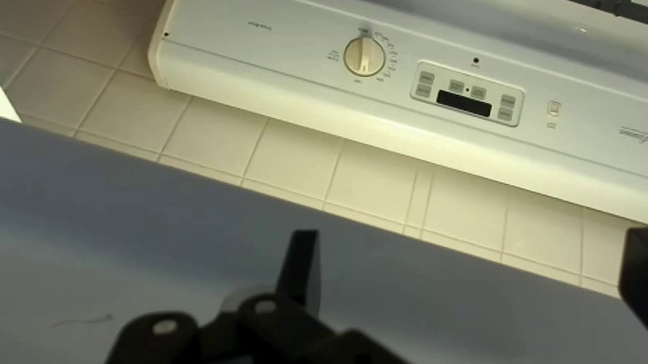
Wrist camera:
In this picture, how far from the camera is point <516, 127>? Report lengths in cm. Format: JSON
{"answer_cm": 72.4}
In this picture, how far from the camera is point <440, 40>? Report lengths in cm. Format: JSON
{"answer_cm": 74.3}
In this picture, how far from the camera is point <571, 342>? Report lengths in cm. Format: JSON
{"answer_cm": 18.4}
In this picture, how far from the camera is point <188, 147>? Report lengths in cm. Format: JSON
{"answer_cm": 80.3}
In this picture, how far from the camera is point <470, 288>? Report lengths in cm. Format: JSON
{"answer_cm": 19.1}
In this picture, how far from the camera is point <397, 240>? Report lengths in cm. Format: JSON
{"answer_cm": 19.7}
